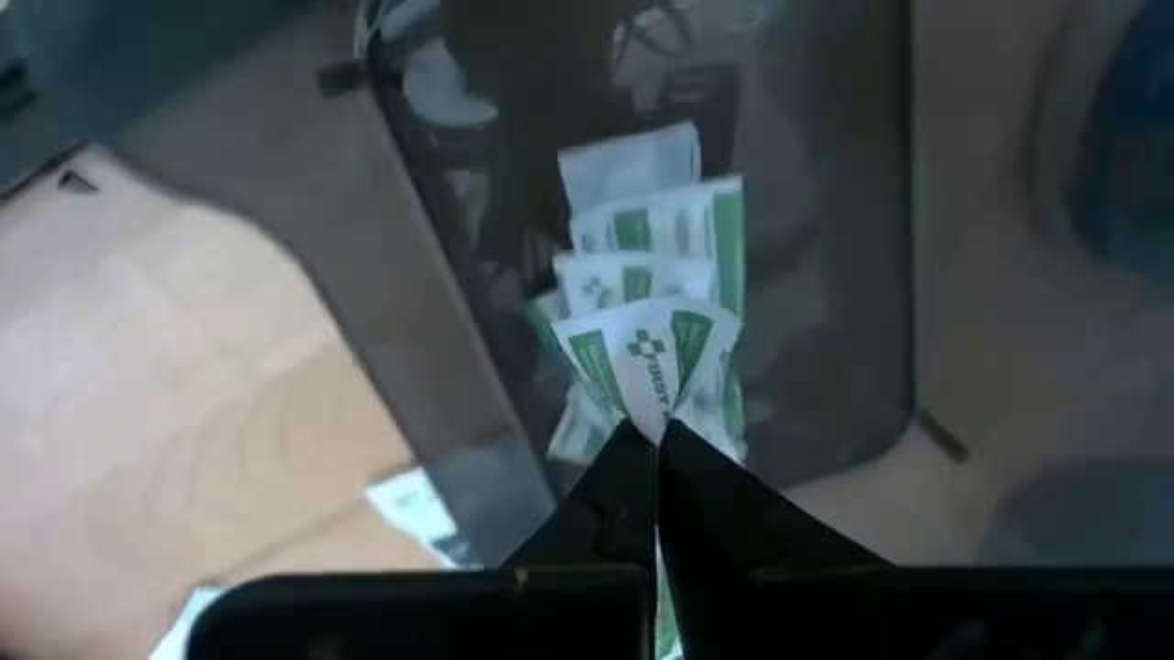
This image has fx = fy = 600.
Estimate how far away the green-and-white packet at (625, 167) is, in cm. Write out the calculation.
Actual size ~ 3.3 cm
Endpoints: (563, 183), (700, 149)
Size in the image = sqrt((700 - 563)**2 + (183 - 149)**2) = 141 px
Depth = focal length * actual size / size in the image = 600 * 3.3 / 141 = 14.0 cm
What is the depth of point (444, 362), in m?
0.164
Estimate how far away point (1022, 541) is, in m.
0.232
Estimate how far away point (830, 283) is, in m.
0.165
